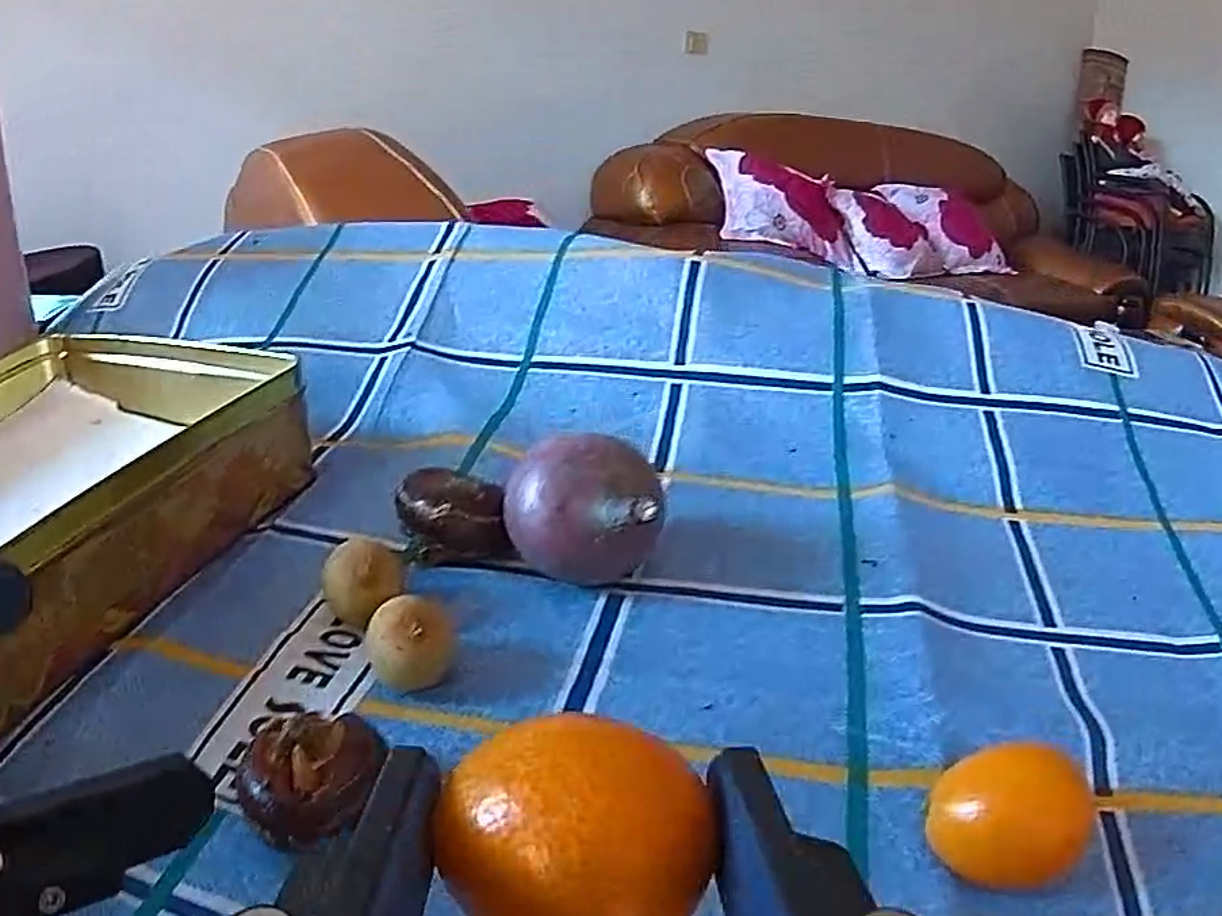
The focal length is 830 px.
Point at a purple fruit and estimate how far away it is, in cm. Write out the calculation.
Location: (583, 499)
Edge pixels: (504, 509), (665, 509)
Size in the image = 665 - 504 = 161 px
Real size ≈ 5.1 cm
Depth = focal length · real size / size in the image = 830 · 5.1 / 161 = 26.3 cm
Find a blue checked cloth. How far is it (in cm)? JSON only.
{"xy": [937, 536], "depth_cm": 29.6}
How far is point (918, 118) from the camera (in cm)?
296.6
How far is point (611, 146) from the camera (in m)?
2.604
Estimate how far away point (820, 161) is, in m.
2.602
